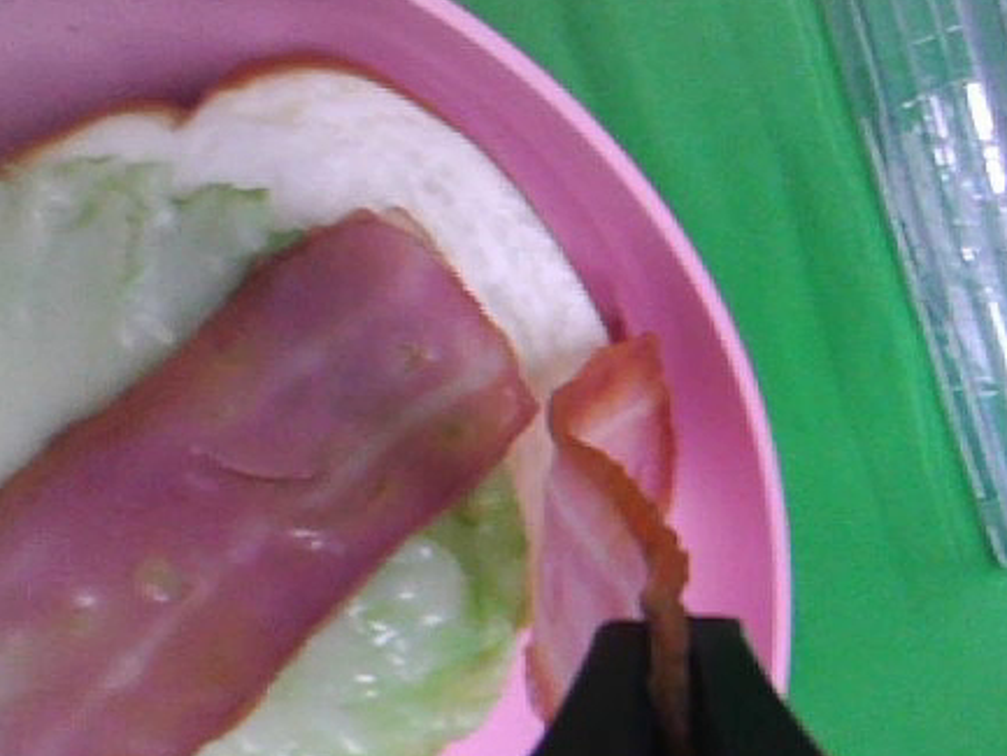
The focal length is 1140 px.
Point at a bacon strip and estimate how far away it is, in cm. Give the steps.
Position in the image: (136, 585)
Edges: (28, 466), (250, 703)
Size in pixels = √((250 − 28)² + (703 − 466)²) = 325 px
Physical size ≈ 4.4 cm
Distance from the camera = focal length × physical size / size in pixels = 1140 × 4.4 / 325 = 15.4 cm
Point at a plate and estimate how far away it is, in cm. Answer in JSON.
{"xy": [73, 3], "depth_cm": 17.0}
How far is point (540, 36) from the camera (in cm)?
22.0
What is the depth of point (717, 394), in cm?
20.8
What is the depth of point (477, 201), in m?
0.19
